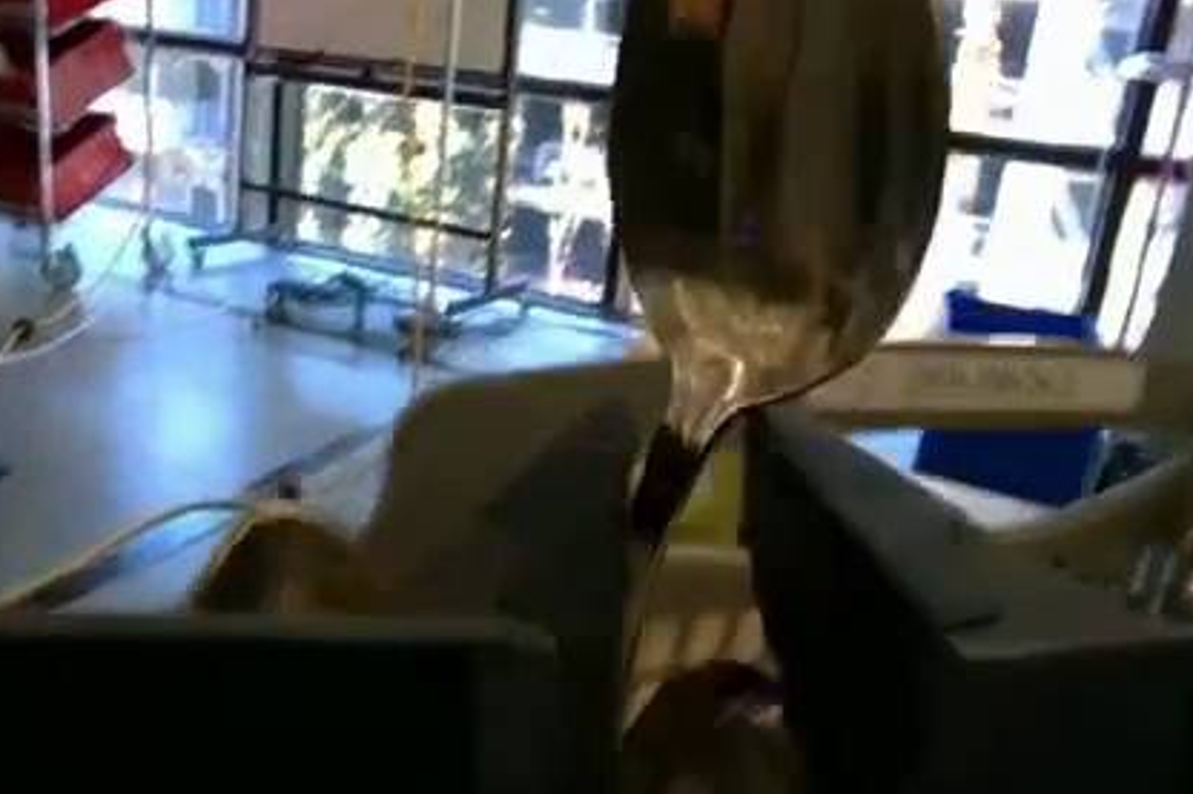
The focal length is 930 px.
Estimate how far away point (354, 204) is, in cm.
333.0
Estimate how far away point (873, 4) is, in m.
0.082
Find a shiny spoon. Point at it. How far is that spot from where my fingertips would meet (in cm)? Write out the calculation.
Where the fingertips would meet: pixel (671, 453), depth ≈ 11.0 cm
Shiny spoon: pixel (778, 81), depth ≈ 8.8 cm
Forward = object depth − fingertip depth = 8.8 − 11.0 = -2.2 cm
Right of the fingertips ≈ 0.8 cm
Down from the fingertips ≈ -3.9 cm
Distance = √(forward² + right² + down²) = √((-2.2)² + 0.8² + (-3.9)²) = 4.5 cm
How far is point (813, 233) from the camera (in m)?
0.089
